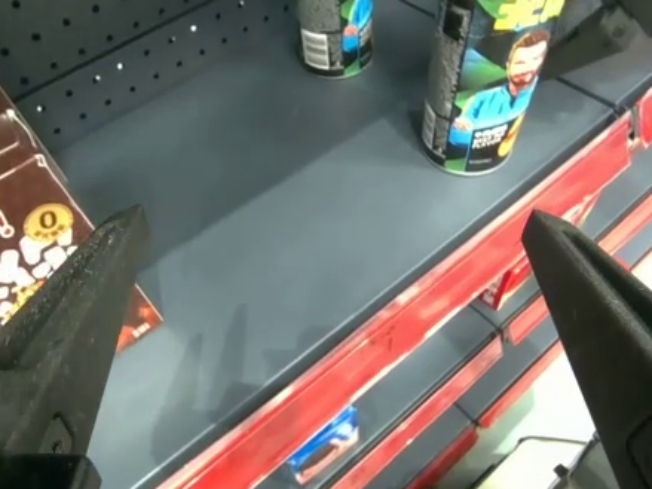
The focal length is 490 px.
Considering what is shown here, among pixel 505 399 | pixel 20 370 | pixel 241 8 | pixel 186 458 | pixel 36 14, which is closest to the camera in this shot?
pixel 20 370

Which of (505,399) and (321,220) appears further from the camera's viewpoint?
(505,399)

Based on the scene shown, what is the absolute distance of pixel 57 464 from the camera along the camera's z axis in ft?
0.210

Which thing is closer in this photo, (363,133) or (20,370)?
(20,370)

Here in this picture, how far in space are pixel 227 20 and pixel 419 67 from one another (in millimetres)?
180

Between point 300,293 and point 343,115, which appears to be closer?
point 300,293

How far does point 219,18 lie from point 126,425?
13.84 inches

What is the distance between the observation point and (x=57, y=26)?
0.354 meters

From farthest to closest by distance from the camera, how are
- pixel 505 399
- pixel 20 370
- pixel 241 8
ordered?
pixel 505 399 > pixel 241 8 > pixel 20 370

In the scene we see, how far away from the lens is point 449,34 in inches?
11.56

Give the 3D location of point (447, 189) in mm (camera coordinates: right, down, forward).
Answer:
(89, -40, 358)

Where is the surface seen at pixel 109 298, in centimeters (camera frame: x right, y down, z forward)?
(-4.4, 1.1, 9.6)

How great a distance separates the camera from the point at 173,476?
0.254 m

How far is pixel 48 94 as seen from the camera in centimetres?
37.8

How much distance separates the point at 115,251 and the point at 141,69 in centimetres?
37.4

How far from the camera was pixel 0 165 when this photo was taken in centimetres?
17.6

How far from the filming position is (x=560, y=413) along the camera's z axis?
1.154 meters

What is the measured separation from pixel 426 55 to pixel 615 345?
0.407 metres

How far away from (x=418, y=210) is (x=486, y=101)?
83 mm

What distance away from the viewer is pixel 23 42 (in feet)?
1.136

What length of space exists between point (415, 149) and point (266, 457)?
245 mm

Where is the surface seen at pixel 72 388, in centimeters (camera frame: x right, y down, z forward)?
(-4.3, 2.5, 8.0)

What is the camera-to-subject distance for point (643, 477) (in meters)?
0.084
